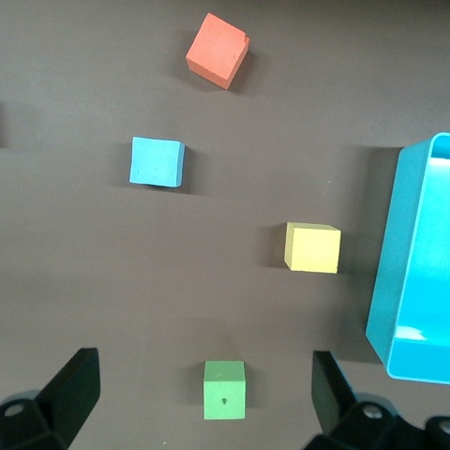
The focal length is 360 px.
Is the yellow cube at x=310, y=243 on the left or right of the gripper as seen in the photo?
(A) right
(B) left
(A) right
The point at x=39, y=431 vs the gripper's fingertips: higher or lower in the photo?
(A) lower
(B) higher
(A) lower
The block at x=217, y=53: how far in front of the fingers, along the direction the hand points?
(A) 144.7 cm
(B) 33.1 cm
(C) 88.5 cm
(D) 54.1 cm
(B) 33.1 cm
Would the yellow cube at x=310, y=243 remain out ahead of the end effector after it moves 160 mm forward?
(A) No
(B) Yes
(B) Yes
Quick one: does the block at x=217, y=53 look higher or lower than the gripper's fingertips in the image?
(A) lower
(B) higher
(B) higher
